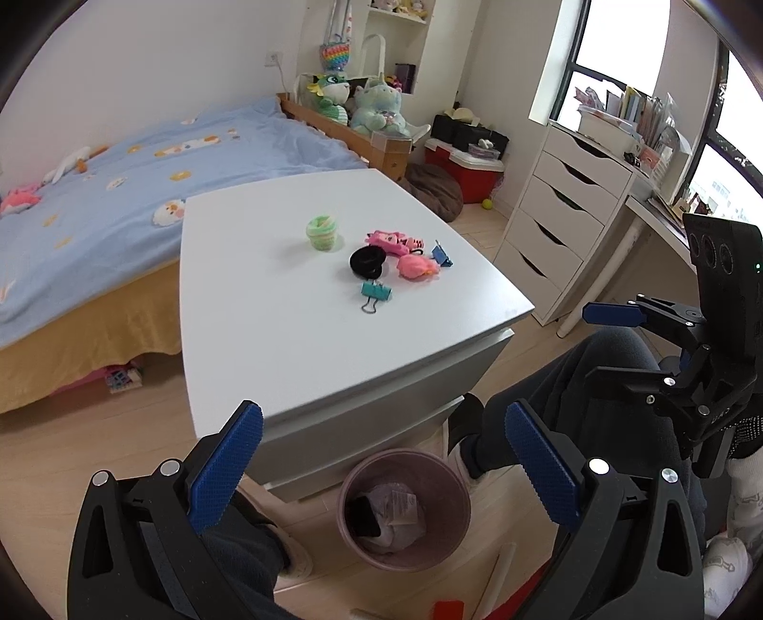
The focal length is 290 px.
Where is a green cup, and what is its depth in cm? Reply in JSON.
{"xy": [322, 232], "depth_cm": 28.3}
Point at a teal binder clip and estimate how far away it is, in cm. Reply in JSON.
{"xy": [376, 294], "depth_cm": 26.7}
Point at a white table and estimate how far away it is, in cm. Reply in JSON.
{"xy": [267, 305], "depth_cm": 24.4}
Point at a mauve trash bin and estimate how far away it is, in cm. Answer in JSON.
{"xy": [404, 509], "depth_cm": 51.4}
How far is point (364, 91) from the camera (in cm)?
106.2
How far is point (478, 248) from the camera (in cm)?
130.6
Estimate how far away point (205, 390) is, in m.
0.18
